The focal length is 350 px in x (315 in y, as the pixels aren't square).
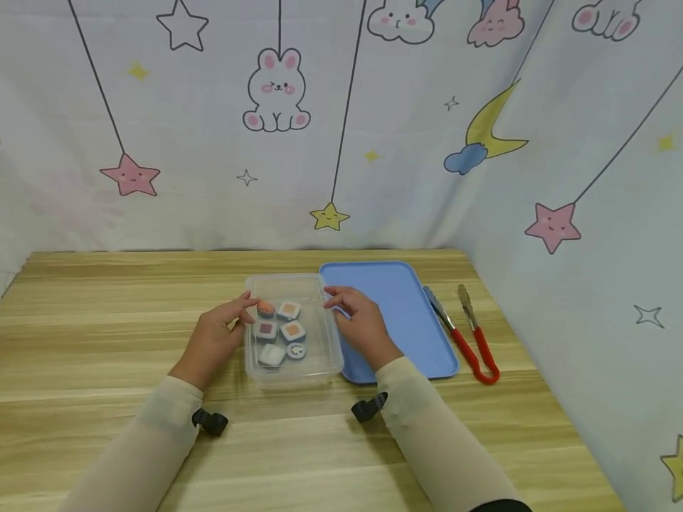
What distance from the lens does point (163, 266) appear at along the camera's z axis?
2.384ft

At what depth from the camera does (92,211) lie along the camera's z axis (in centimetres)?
64.6

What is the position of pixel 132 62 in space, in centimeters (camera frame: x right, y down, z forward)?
(-30.7, -31.7, 48.2)

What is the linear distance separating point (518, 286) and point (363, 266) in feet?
1.013

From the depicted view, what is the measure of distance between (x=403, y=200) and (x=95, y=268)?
0.676m

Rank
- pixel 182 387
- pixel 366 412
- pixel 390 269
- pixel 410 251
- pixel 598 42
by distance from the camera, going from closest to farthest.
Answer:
pixel 182 387
pixel 366 412
pixel 598 42
pixel 390 269
pixel 410 251

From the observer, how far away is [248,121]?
571mm

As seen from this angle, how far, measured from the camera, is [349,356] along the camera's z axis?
0.619 metres

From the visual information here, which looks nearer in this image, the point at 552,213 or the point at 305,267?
the point at 552,213

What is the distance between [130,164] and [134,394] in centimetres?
43.9

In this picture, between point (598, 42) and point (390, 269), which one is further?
point (390, 269)

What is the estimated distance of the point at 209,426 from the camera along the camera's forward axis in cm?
47.5

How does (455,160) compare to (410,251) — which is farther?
(410,251)

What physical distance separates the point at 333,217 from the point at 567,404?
561 millimetres

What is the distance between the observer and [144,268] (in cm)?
71.2

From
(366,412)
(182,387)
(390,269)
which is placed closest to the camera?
(182,387)

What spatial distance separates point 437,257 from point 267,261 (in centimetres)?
42.3

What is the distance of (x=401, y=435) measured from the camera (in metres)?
0.477

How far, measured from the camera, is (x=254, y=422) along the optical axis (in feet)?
1.715

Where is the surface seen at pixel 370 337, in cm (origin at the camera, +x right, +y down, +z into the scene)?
(4.3, 13.8, 54.1)

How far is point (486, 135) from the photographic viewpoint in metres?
0.710

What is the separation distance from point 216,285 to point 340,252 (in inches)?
12.33

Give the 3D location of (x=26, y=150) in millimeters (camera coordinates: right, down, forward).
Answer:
(-530, -199, 531)
